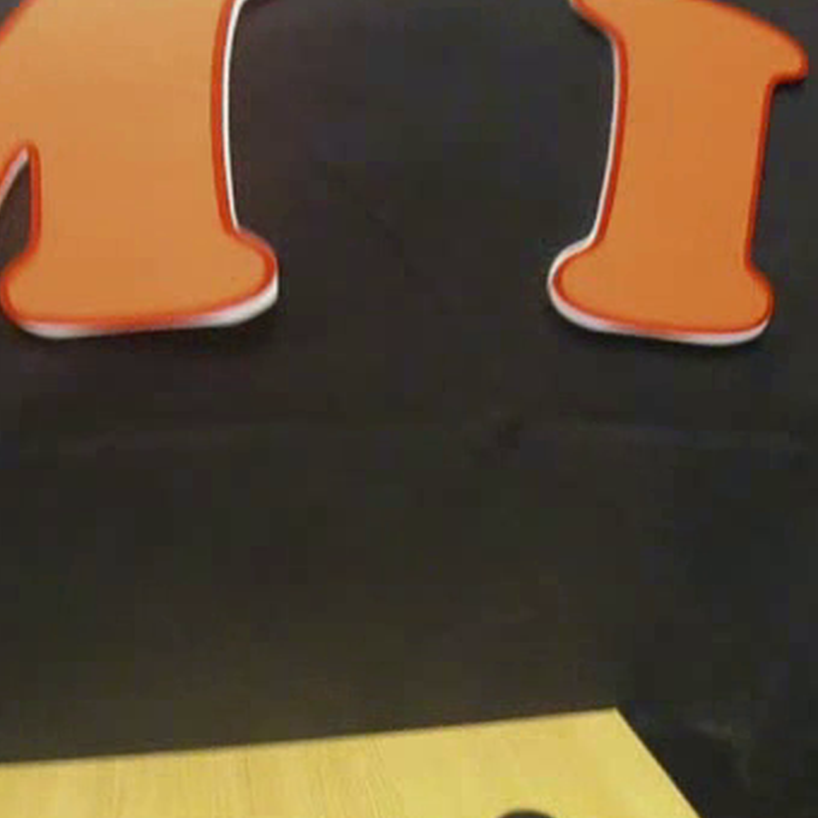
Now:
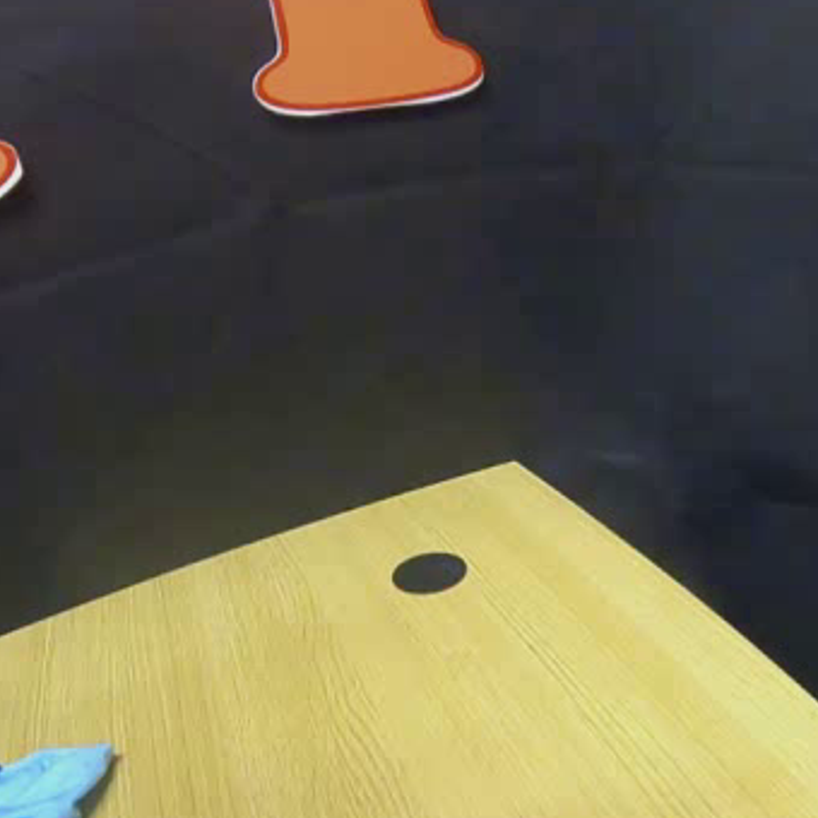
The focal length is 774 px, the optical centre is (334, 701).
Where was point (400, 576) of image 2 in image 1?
out of view
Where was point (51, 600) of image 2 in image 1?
[122, 739]
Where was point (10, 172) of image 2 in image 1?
[262, 288]
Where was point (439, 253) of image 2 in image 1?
[643, 507]
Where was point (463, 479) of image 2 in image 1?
[565, 723]
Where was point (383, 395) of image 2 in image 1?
[531, 629]
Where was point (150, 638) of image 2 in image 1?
out of view
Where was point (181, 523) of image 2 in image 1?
[285, 701]
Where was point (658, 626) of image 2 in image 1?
out of view
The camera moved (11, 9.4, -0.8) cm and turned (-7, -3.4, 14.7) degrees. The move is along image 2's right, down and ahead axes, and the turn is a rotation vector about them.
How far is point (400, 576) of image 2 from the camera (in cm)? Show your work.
Same point in image 1: out of view, so can't triangulate
Depth ≈ 53.2 cm
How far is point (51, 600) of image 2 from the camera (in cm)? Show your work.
Same point in image 1: (122, 739)
Lens distortion: too large to triangulate
Depth ≈ 61.0 cm
